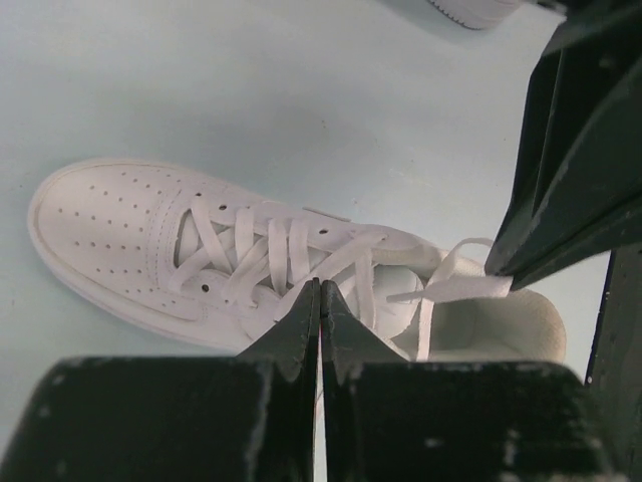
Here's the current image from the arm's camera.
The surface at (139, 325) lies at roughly 22.3 centimeters from the camera.
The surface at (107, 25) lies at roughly 24.3 centimeters from the camera.
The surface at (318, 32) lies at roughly 28.0 centimeters from the camera.
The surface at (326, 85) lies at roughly 28.1 centimeters from the camera.
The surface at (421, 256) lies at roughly 18.8 centimeters from the camera.
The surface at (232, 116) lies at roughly 26.3 centimeters from the camera.
